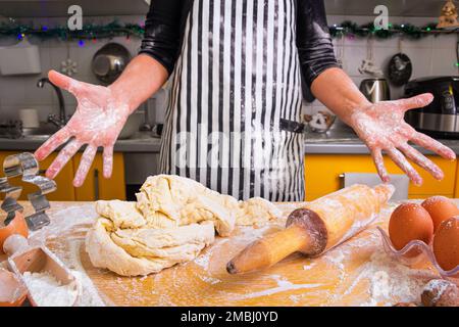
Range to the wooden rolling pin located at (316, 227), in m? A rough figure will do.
Somewhere near 0.73 meters.
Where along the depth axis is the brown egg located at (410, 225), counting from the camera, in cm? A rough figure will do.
It's roughly 72 centimeters from the lens.
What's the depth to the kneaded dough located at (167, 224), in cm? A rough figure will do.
Close to 75 centimeters.
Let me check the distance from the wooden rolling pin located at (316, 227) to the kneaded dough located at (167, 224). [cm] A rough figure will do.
Roughly 17 centimeters.
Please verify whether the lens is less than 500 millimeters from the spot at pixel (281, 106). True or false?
False.
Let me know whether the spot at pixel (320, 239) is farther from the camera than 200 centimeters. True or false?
False.
